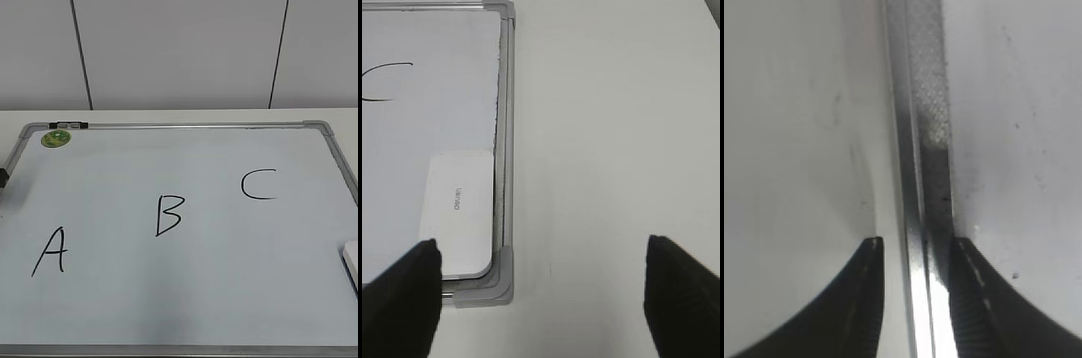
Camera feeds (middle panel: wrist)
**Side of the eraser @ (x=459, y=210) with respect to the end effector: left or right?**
left

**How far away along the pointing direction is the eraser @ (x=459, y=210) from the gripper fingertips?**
0.218 m

